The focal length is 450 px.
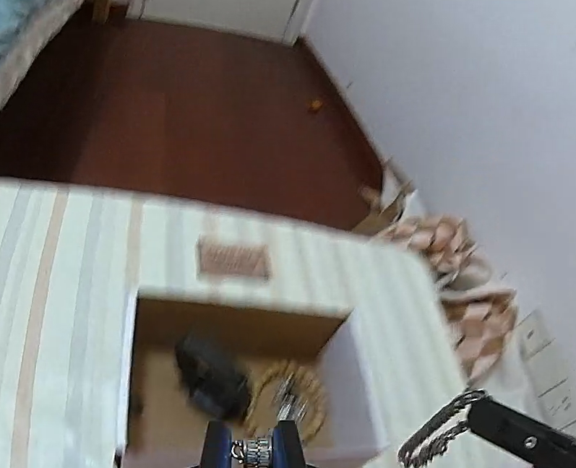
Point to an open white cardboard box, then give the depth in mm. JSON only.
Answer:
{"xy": [361, 375], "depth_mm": 323}

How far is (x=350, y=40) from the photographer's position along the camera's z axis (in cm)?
185.9

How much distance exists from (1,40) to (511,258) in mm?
1108

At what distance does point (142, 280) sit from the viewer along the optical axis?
39.6cm

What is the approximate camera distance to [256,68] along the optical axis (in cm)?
199.9

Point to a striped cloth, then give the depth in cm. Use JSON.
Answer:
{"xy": [14, 319], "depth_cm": 31.7}

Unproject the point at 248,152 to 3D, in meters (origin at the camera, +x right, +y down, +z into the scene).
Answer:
(-0.125, -0.274, 1.453)

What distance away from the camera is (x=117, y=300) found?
1.213 feet

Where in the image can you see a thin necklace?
[256, 451]

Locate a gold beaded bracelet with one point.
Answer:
(303, 391)

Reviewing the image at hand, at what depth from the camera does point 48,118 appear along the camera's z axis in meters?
1.246

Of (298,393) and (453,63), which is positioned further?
(453,63)

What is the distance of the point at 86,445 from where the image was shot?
0.887 feet

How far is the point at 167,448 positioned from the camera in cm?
29.2

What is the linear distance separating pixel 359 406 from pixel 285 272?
184 millimetres

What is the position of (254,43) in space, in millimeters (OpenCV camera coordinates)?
(-158, -1047, 2263)

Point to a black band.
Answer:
(209, 380)

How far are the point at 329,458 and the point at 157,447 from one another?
0.420 ft

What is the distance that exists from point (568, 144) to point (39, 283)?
998mm

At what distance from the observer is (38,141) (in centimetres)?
115.9

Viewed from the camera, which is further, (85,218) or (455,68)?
(455,68)

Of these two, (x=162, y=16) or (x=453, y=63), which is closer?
(x=453, y=63)
